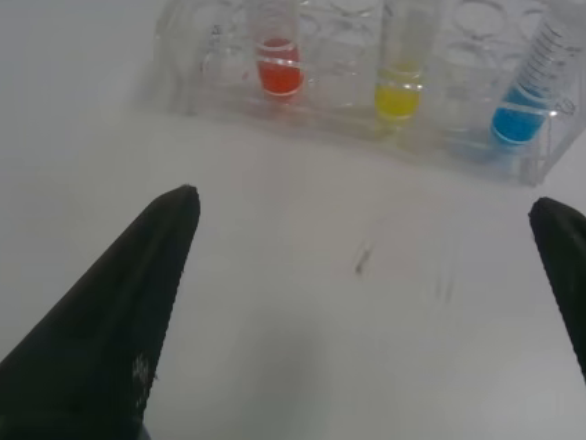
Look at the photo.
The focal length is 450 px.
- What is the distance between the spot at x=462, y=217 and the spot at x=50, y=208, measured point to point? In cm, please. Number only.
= 27.0
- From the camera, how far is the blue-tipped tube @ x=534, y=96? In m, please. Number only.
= 0.227
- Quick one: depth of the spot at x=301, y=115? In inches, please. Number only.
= 12.4
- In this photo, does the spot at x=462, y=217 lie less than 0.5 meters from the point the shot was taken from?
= yes
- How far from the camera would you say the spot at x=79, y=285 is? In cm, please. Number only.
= 8.6
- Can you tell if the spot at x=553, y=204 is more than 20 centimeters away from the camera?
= no
